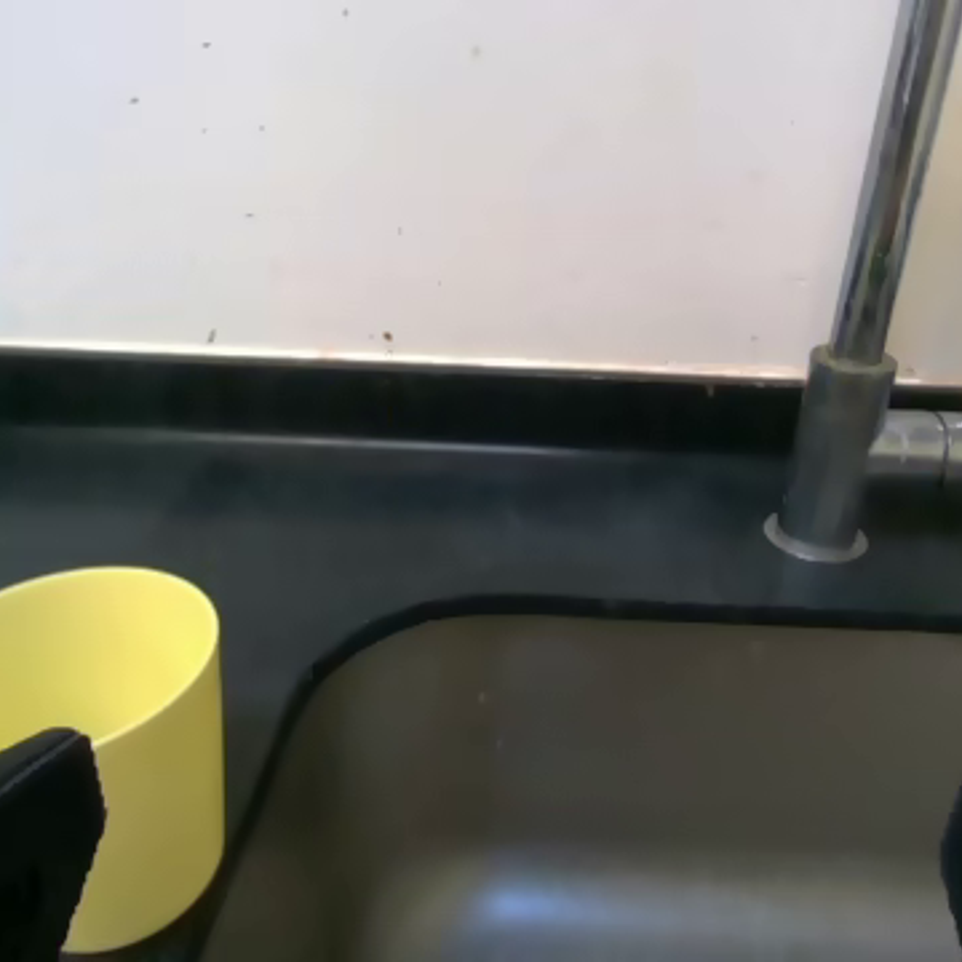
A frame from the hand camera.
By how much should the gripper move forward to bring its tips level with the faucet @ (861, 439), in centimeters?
27.7 centimeters.

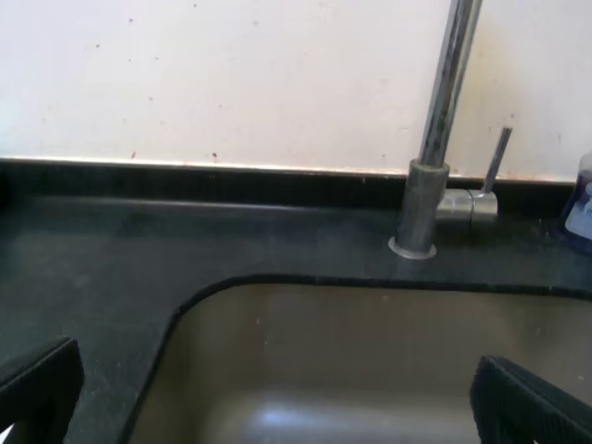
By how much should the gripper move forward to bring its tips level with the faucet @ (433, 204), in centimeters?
27.7 centimeters.

